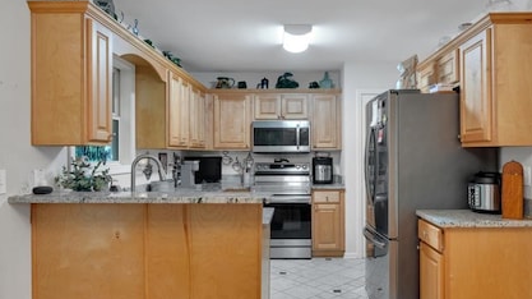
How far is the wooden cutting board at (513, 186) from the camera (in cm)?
241.0
